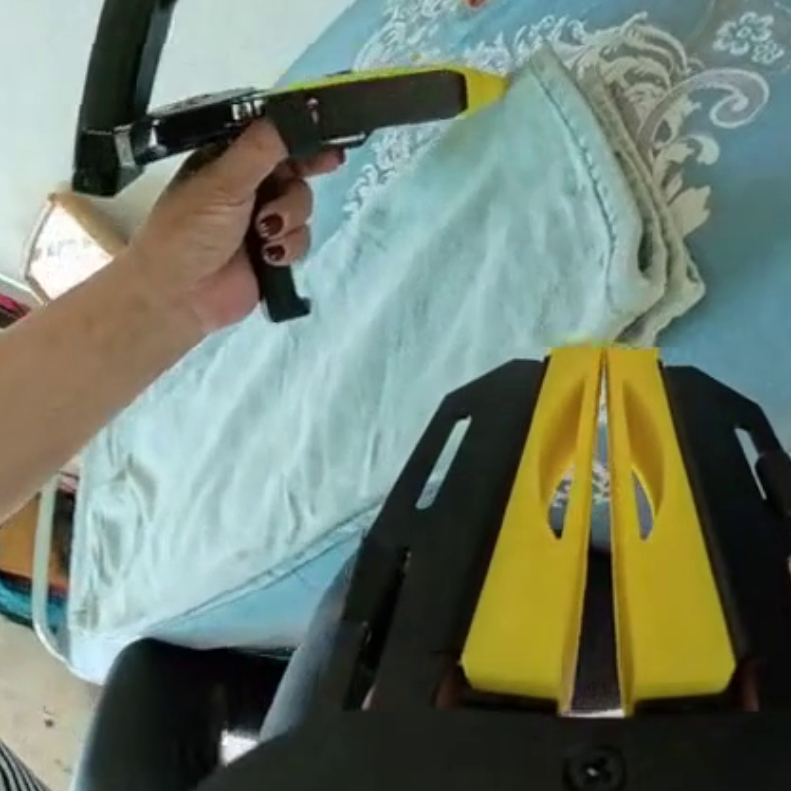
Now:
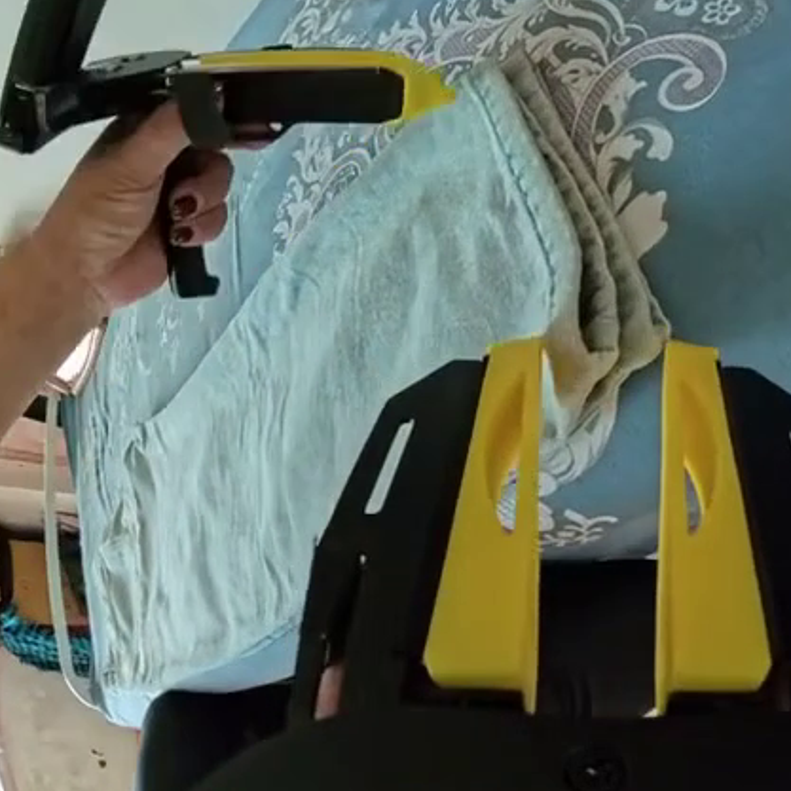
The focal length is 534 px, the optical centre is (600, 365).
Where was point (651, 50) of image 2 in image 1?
[707, 79]
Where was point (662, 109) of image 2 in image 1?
[712, 125]
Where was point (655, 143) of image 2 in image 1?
[704, 151]
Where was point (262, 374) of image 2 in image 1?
[314, 327]
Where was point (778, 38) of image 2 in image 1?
out of view
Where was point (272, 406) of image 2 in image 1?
[319, 355]
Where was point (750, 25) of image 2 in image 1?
[790, 65]
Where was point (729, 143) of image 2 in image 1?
[766, 155]
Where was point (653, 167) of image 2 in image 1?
[701, 169]
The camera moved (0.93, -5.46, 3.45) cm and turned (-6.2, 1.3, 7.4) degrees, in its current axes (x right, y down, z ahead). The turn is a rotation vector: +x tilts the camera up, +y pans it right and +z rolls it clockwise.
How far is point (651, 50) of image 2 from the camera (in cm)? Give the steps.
In image 1: (707, 79)
Lens distortion: too large to triangulate
Estimated depth: about 26.4 cm
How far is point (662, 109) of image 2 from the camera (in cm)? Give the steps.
In image 1: (712, 125)
Lens distortion: too large to triangulate
Estimated depth: about 25.1 cm
